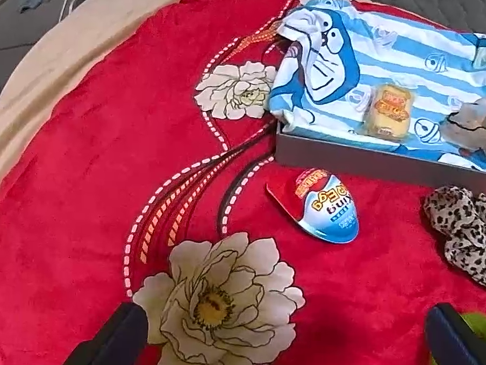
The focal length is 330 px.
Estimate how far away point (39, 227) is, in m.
0.216
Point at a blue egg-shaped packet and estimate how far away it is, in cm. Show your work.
Position in the image: (324, 206)
Edge pixels: (294, 178), (354, 238)
Span in pixels = sqrt((354 - 294)**2 + (238 - 178)**2) = 85 px
True span ~ 6.5 cm
Depth = focal length * true span / span in pixels = 330 * 6.5 / 85 = 25.2 cm
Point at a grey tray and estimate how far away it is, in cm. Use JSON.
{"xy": [407, 166], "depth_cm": 28.0}
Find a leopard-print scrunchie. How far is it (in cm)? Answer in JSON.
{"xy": [474, 236], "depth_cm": 23.3}
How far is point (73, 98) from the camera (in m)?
0.287
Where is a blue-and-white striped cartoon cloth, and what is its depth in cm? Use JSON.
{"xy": [407, 72], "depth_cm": 39.3}
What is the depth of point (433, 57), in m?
0.402
